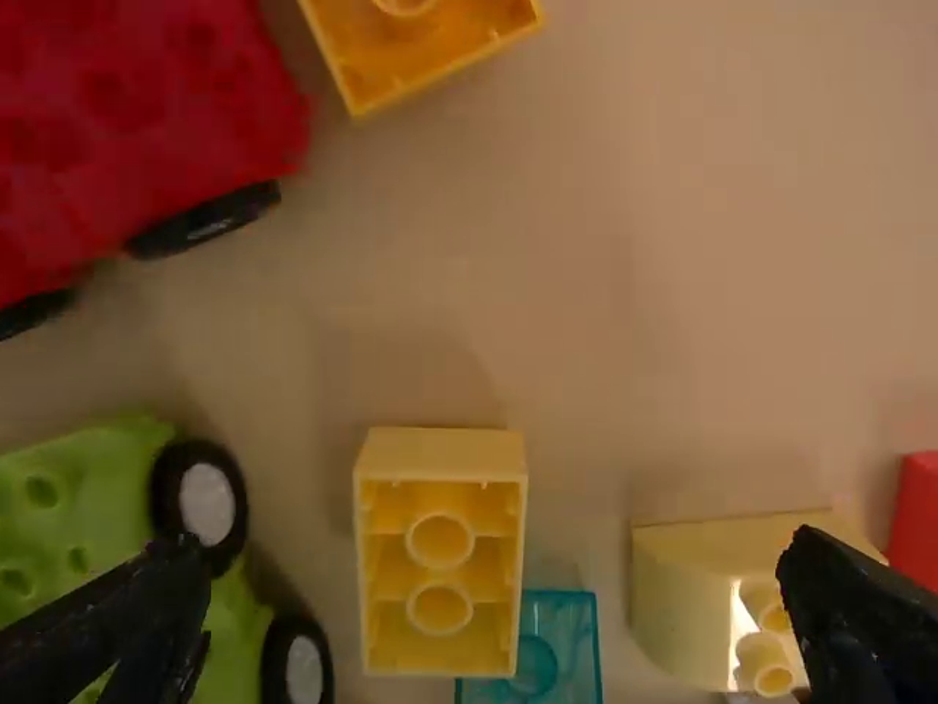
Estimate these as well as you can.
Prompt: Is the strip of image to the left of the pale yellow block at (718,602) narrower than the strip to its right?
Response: No

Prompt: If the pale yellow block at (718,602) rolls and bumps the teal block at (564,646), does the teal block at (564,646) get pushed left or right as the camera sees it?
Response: Left

